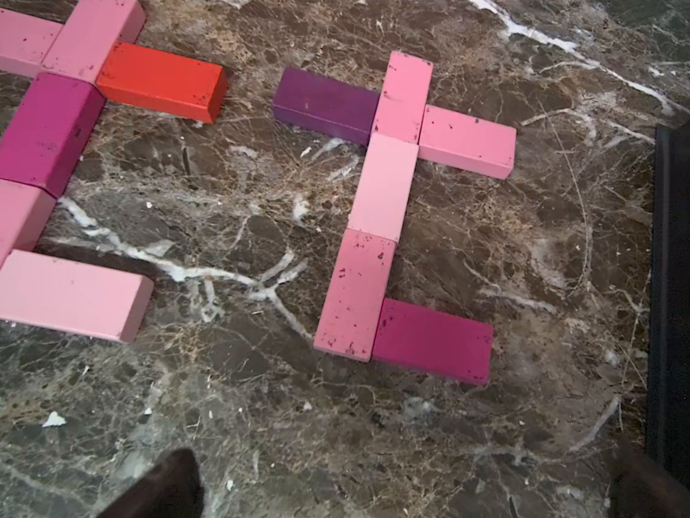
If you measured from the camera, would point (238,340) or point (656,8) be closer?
point (238,340)
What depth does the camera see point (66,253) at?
about 22.9 cm
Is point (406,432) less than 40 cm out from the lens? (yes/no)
yes
